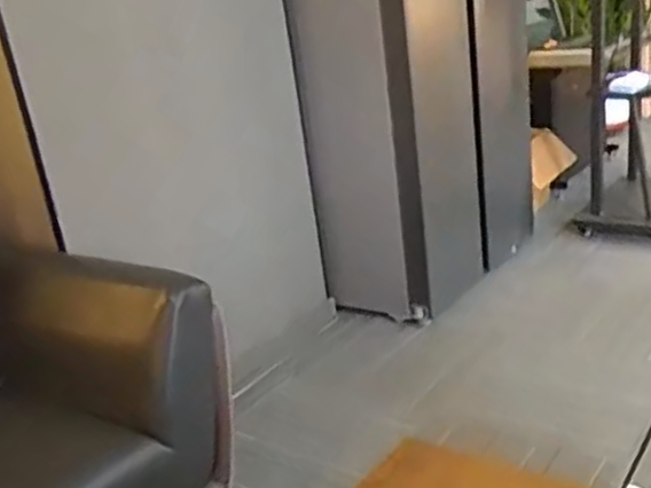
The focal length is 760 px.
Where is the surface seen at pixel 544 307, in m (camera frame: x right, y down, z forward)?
(0.725, 0.209, 2.459)

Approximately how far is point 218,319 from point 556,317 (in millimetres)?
1354

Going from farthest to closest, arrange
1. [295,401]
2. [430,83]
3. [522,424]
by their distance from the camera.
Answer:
[430,83], [295,401], [522,424]

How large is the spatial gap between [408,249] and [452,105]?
19.25 inches

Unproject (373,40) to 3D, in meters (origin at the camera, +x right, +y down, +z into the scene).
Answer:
(0.145, -0.609, 2.273)

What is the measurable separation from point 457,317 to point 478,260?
255 millimetres

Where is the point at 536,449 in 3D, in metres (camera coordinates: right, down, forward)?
(0.496, 0.482, 1.746)

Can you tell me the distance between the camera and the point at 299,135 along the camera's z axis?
247.2cm

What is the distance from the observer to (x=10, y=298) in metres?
1.596

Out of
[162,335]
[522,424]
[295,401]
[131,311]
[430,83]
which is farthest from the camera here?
[430,83]

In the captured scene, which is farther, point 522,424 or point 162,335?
point 522,424

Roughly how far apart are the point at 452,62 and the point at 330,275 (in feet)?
2.600

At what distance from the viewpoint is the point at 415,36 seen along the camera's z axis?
2.238 metres

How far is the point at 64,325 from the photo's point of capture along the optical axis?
1.606 m

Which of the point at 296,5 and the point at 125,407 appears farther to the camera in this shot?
the point at 296,5

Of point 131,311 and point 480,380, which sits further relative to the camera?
point 480,380

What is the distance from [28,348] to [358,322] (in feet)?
3.787

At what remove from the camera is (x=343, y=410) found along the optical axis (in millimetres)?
2032

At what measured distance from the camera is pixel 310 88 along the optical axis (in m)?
2.440

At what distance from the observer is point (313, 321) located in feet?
8.035

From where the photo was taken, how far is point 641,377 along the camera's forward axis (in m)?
2.091

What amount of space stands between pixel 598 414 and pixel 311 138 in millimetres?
1220

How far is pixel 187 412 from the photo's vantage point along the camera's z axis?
1436 millimetres
